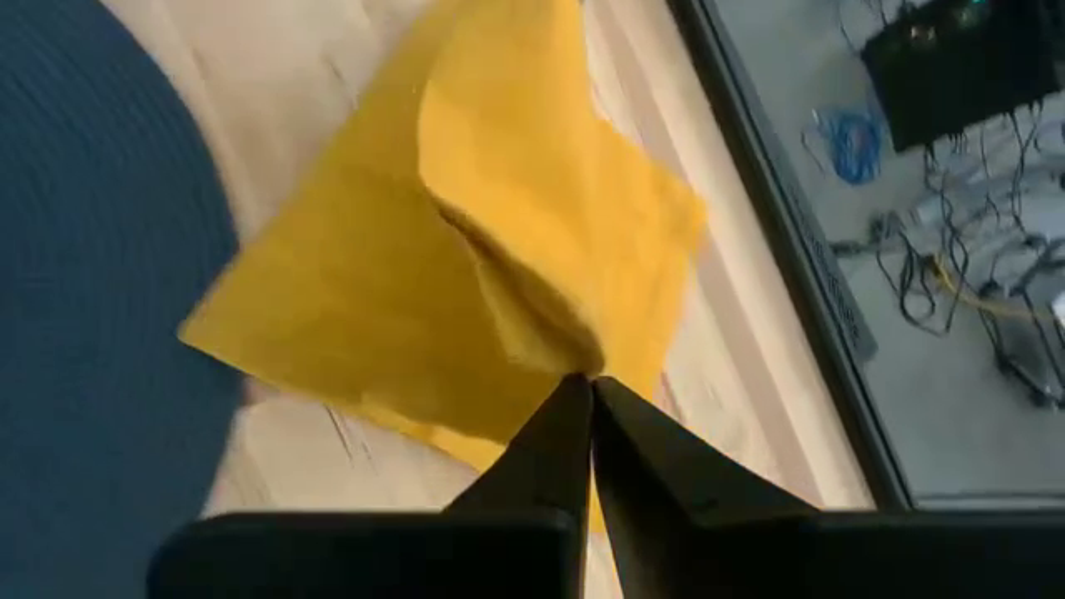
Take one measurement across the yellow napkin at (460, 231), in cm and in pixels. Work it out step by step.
Actual size ≈ 22.0 cm
Opposite edges: (337, 137), (653, 380)
Apparent size = √((653 - 337)² + (380 - 137)²) = 399 px
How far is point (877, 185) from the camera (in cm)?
200.4
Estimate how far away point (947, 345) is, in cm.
204.3
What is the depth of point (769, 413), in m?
0.366
